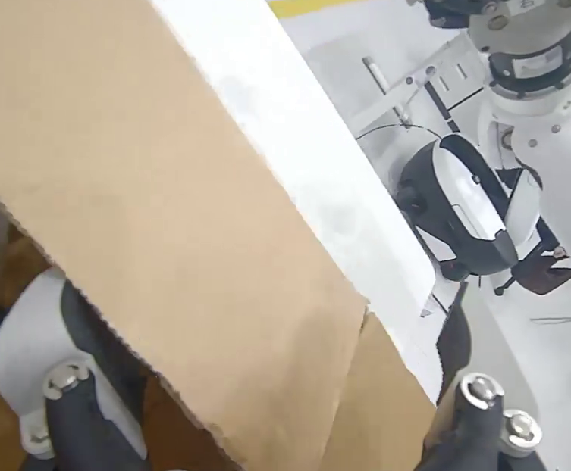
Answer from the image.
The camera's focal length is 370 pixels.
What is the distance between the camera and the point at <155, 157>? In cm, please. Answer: roughly 14.4 centimetres
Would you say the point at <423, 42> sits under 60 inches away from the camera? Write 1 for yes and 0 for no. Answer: 0
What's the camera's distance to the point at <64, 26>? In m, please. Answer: roughly 0.138 metres
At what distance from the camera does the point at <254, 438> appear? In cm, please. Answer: roughly 12.5 centimetres
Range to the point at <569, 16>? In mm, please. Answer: roughly 221 millimetres
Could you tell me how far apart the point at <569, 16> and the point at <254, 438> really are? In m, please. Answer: roughly 0.295 metres
